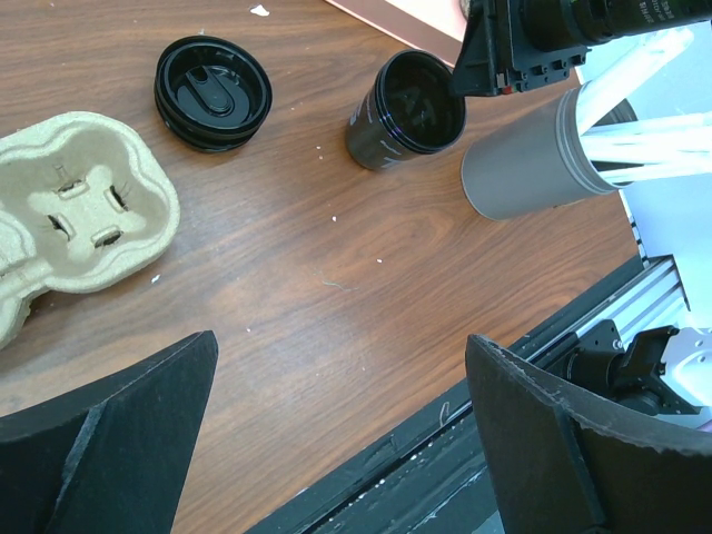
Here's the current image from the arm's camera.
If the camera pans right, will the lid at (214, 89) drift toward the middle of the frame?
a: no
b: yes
a
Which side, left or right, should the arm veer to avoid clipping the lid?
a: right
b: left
a
